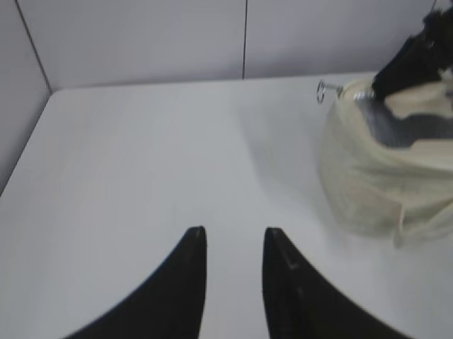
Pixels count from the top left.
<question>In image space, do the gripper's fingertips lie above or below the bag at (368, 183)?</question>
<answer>below</answer>
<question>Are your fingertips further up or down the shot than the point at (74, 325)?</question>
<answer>up</answer>
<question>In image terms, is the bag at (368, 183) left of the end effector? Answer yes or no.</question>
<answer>no</answer>
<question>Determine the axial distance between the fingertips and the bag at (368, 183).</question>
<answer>25.1 centimeters</answer>
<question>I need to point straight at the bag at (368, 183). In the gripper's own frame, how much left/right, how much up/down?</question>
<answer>right by 15.3 centimeters, down by 9.3 centimeters</answer>
